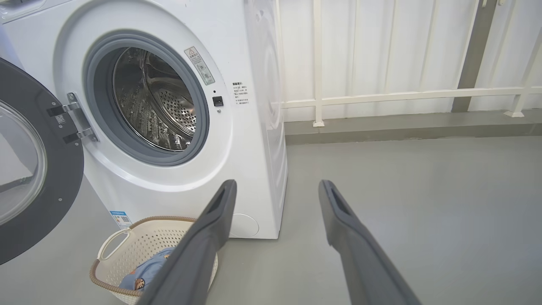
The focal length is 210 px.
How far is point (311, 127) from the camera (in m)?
1.290
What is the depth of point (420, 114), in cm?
127.0
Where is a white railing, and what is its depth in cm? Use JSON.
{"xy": [377, 98], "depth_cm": 117.6}
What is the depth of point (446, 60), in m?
1.068
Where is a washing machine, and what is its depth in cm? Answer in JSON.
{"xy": [140, 100], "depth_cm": 72.4}
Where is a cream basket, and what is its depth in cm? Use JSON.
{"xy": [157, 232], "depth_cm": 64.7}
